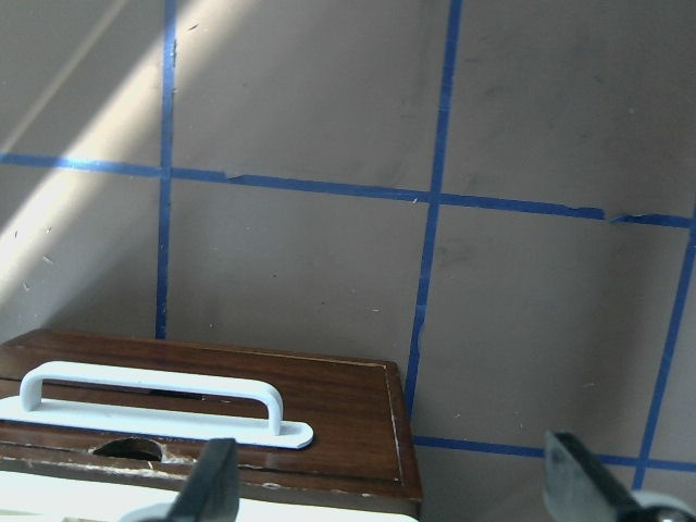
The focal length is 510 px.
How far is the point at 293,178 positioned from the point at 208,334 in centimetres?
16.9

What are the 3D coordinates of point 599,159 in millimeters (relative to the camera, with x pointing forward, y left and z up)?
(444, -220, 91)

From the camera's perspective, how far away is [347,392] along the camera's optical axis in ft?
1.333

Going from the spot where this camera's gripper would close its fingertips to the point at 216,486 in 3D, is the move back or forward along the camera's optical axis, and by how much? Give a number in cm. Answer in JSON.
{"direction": "back", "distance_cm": 3.8}

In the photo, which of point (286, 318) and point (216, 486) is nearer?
point (216, 486)

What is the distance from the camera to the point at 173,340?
0.479 m

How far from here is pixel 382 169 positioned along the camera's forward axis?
45.0 cm

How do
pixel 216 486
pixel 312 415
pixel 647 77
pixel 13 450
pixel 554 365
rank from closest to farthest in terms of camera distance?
pixel 216 486 → pixel 13 450 → pixel 312 415 → pixel 647 77 → pixel 554 365

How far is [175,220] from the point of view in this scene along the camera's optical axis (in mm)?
463

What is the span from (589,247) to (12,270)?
0.538 metres

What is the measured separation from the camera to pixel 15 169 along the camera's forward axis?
458 mm

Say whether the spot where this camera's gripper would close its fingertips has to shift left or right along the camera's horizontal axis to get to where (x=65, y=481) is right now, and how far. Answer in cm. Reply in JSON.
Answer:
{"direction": "left", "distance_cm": 16.8}

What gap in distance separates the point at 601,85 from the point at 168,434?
43.6 cm

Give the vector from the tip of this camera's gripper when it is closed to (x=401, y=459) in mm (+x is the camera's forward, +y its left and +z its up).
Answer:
(155, -20, -65)

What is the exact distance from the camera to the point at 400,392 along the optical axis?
418 mm

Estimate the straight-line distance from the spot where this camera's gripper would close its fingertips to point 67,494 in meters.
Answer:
0.205

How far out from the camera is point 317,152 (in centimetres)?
44.9

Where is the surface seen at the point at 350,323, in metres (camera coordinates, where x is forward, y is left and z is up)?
(0.477, -0.001, -0.057)

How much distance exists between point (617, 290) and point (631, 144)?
0.434 ft

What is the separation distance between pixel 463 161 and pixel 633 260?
18.1 centimetres

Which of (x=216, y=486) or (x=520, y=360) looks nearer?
(x=216, y=486)

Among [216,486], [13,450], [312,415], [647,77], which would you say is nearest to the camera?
[216,486]

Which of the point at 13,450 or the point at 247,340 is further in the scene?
the point at 247,340

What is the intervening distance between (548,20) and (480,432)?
37.9 cm

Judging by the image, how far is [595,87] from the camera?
0.433 metres

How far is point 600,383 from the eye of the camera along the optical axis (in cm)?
48.2

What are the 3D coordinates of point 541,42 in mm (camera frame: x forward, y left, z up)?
(427, -162, 187)
